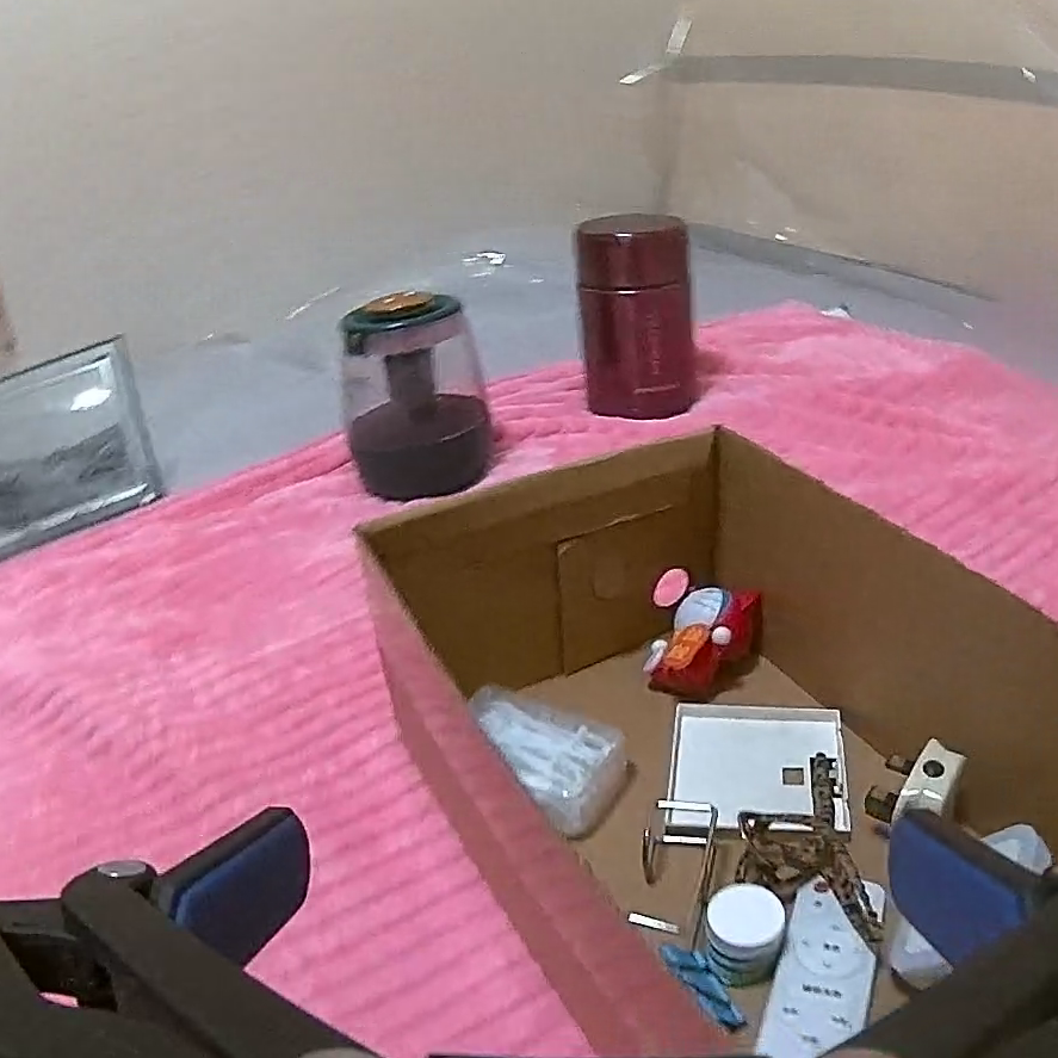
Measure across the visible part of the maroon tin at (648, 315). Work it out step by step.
Physical span: about 10.6 cm
Opposite edges: (580, 320), (691, 313)
Apparent span = sqrt((691 - 580)^2 + (320 - 313)^2) = 111 px
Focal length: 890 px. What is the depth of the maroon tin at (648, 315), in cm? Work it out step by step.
Distance from the camera = focal length * physical span / apparent span = 890 * 10.6 / 111 = 85.0 cm
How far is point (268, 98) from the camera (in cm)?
117.7
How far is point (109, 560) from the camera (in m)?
0.670
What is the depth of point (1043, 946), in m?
0.076
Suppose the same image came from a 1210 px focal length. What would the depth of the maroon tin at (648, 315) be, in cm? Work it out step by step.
Distance from the camera = focal length * physical span / apparent span = 1210 * 10.6 / 111 = 115.5 cm
